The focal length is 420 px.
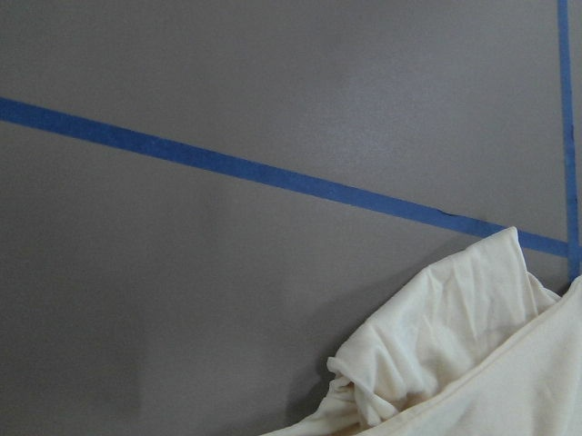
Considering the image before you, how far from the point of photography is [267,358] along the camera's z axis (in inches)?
7.47

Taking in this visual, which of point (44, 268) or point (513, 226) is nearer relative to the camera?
point (44, 268)

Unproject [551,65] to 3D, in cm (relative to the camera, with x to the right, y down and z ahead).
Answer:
(18.0, -10.8, 29.2)

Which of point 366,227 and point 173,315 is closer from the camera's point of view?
point 173,315

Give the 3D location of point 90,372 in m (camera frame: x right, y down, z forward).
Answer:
(-0.080, 0.061, 0.168)

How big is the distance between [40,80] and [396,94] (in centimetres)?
18.1

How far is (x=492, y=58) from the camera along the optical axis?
274 mm

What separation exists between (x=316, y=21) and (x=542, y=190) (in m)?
0.173

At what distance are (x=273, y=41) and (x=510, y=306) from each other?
188 millimetres

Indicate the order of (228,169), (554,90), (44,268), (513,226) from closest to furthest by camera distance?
1. (44,268)
2. (228,169)
3. (513,226)
4. (554,90)

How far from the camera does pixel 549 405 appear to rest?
0.703ft

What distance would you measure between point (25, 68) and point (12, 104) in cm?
1.8

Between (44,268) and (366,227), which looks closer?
(44,268)

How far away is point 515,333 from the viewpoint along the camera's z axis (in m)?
0.217

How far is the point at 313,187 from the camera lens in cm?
21.4

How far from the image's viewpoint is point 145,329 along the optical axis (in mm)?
177

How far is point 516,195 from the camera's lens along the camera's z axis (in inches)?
10.12

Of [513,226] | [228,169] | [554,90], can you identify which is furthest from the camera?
[554,90]

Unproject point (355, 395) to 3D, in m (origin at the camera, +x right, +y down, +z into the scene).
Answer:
(0.028, 0.077, 0.187)

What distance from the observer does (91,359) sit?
16.9 centimetres

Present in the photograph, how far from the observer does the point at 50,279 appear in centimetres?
17.0

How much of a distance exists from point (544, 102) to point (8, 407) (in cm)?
33.7

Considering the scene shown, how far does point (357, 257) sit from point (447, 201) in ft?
0.221
